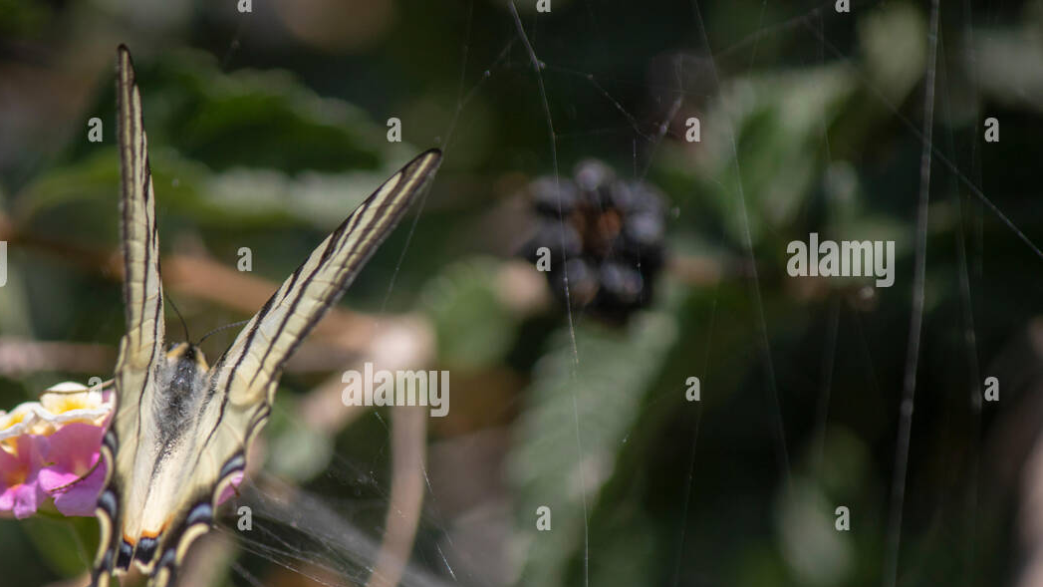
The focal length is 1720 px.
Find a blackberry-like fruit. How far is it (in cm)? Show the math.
Position in the image: (599, 240)
Edge pixels: (576, 166), (628, 317)
Size in the image = sqrt((628 - 576)**2 + (317 - 166)**2) = 160 px
Real size ~ 2.1 cm
Depth = focal length * real size / size in the image = 1720 * 2.1 / 160 = 22.6 cm
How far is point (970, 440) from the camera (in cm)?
24.3
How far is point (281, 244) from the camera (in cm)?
26.8
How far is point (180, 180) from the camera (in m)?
0.22
